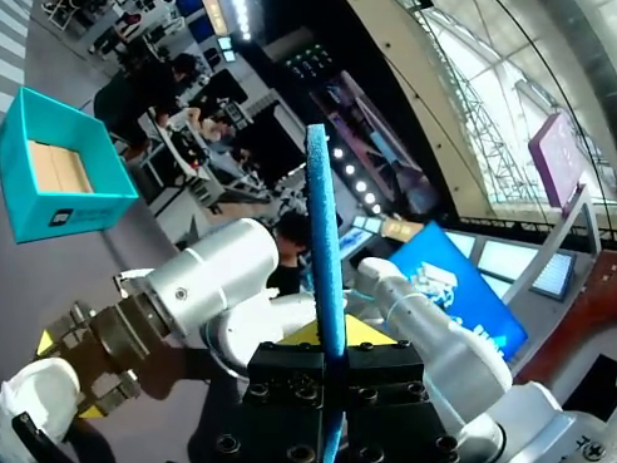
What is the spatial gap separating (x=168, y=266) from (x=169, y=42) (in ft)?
19.277

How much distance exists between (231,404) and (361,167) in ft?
18.954

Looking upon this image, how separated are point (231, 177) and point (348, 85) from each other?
11.198ft

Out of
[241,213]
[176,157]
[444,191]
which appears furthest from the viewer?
[444,191]

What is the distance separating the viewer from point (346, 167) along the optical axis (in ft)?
19.248

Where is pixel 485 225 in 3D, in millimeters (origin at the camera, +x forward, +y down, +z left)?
(4631, -81, -3666)

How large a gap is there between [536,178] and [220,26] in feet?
23.676

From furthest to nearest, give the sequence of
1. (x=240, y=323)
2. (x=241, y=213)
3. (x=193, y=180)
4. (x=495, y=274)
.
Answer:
(x=241, y=213)
(x=495, y=274)
(x=193, y=180)
(x=240, y=323)

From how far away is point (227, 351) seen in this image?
30.8cm

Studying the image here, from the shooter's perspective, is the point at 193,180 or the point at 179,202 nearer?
the point at 193,180

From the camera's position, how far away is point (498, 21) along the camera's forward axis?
8.265 ft

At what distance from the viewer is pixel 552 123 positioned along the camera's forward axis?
1243 mm

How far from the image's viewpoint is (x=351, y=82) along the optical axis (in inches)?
203.87

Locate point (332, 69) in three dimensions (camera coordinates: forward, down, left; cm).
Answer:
(508.4, -357.4, -46.2)

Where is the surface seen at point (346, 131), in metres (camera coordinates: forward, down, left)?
(5.509, -2.207, -0.814)

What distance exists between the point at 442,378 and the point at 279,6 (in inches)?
262.41

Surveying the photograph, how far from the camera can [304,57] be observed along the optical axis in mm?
4947

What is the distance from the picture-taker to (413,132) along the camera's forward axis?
5.426 metres

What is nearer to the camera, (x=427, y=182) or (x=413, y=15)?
(x=413, y=15)

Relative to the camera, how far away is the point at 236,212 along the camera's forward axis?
3.671 m

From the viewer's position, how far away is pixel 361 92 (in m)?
5.238

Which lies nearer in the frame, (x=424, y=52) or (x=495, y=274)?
(x=495, y=274)

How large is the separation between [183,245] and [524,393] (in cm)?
276.2
